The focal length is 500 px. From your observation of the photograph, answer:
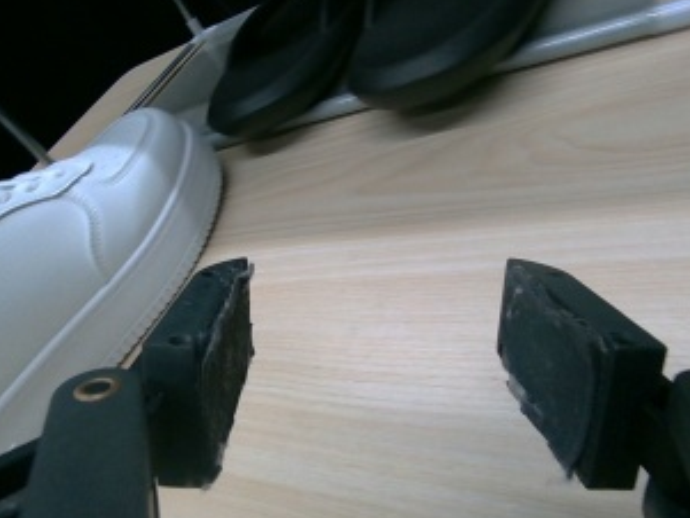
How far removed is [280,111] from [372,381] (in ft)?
0.58

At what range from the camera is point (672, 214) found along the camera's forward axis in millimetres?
153

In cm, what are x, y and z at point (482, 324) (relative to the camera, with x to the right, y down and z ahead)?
(4.3, 2.1, 15.9)

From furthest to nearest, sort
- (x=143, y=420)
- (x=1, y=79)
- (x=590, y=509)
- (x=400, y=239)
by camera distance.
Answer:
(x=1, y=79) → (x=400, y=239) → (x=590, y=509) → (x=143, y=420)

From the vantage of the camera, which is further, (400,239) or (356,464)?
(400,239)

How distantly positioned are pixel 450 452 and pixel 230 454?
78mm

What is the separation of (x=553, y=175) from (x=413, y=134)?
0.08 metres

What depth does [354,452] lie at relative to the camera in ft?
0.49

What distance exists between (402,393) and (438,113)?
0.493ft

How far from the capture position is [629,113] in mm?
190

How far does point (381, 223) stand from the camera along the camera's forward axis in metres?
0.21

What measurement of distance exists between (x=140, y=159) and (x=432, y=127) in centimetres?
15.1

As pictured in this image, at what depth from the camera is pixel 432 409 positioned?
14.7cm

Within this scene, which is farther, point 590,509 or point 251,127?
point 251,127

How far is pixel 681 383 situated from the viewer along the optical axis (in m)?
0.07

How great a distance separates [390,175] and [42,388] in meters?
0.18

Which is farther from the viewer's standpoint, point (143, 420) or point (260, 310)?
point (260, 310)

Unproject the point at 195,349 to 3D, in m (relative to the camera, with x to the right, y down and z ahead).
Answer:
(-0.021, 0.013, 0.070)

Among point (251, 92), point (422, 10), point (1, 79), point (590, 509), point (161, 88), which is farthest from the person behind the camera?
point (1, 79)

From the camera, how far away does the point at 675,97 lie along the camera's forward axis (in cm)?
18.4

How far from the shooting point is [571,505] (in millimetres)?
116

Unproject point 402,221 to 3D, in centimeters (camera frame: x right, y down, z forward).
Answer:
(2.4, -1.6, 20.8)

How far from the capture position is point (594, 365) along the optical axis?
6.9 centimetres
